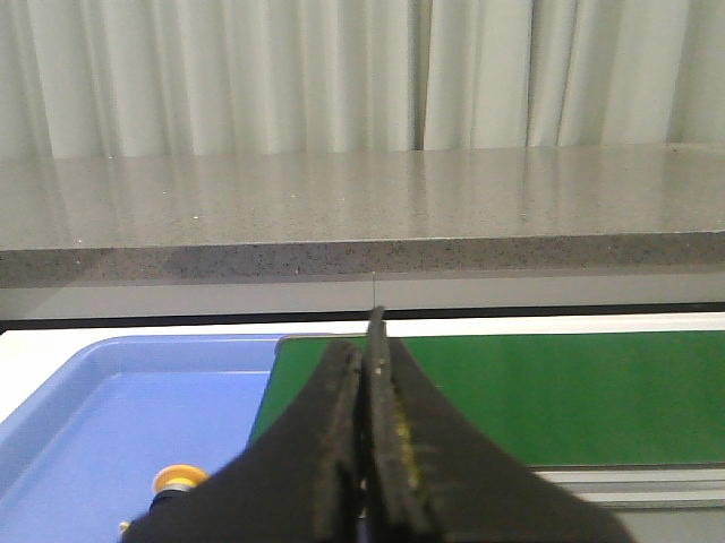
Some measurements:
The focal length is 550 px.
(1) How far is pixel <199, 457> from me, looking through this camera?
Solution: Around 412 millimetres.
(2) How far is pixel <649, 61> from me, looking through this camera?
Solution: Around 1115 millimetres.
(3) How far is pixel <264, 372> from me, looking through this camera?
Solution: Around 515 millimetres.
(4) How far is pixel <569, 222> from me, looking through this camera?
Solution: Around 629 millimetres.
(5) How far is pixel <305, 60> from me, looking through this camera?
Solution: Around 1112 millimetres.
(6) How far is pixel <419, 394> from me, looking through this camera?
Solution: Around 90 millimetres.
